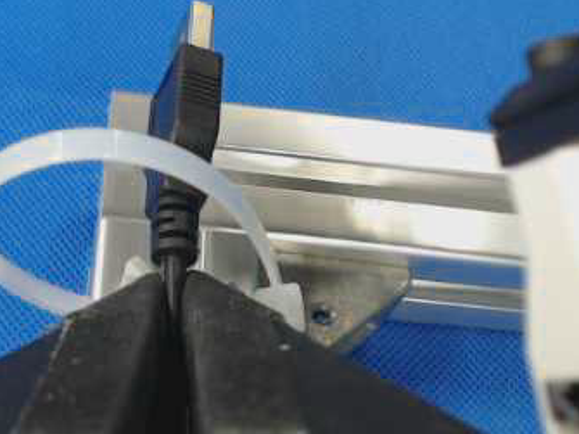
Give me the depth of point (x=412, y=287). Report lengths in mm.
221mm

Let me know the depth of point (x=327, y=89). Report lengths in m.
0.264m

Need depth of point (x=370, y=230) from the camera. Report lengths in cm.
20.9cm

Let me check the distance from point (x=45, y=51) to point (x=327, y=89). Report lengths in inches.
2.6in

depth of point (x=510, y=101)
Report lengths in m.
0.094m

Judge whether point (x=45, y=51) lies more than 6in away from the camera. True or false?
true

